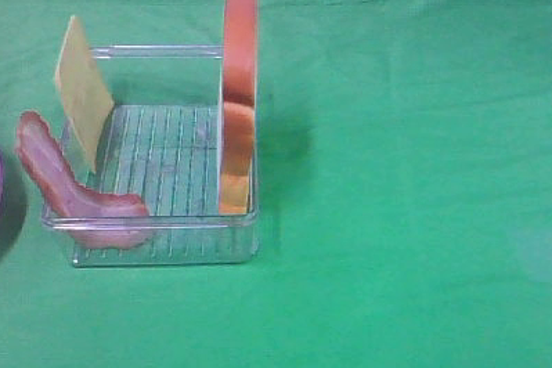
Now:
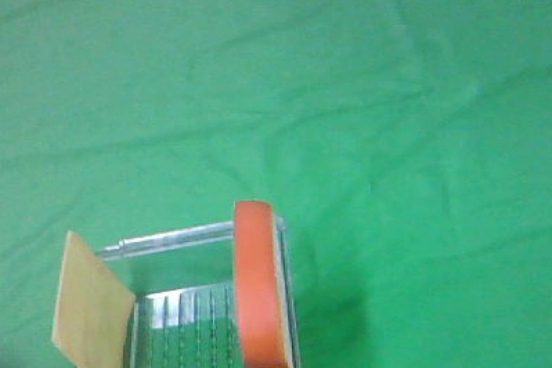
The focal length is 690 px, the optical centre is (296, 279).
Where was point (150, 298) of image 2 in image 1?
[126, 107]
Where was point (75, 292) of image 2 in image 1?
[71, 63]
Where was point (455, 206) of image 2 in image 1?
[393, 79]
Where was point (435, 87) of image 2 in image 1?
out of view
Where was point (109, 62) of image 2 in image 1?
out of view
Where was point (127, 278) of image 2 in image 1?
[110, 86]
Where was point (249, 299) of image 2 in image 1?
[230, 42]
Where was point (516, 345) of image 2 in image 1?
[426, 173]
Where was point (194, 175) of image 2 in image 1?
[175, 28]
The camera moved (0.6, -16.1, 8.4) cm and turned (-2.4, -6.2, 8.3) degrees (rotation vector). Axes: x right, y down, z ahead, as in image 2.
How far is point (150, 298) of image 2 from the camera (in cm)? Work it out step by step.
In image 1: (126, 107)
Lens distortion: small
With the camera's turn undone = (126, 107) rotated by (2.4, 6.2, -8.3) degrees = (177, 101)
Shift in y = 101 - 298 = -197 px
Pixels from centre = 101 - 279 = -178 px
Depth = (focal length · move down - pixels from centre · move ahead) / shift = (690 · (-16.1) - (-178) · 8.4) / (-197) = (-11109 - (-1495.2)) / (-197) = -9613.8 / (-197) = 48.8 cm
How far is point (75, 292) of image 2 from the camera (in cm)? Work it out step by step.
In image 1: (71, 63)
Lens distortion: small
With the camera's turn undone = (71, 63) rotated by (2.4, 6.2, -8.3) degrees = (119, 67)
Shift in y = 67 - 292 = -225 px
Pixels from centre = 67 - 279 = -212 px
Depth = (focal length · move down - pixels from centre · move ahead) / shift = (690 · (-16.1) - (-212) · 8.4) / (-225) = (-11109 - (-1780.8)) / (-225) = -9328.2 / (-225) = 41.5 cm
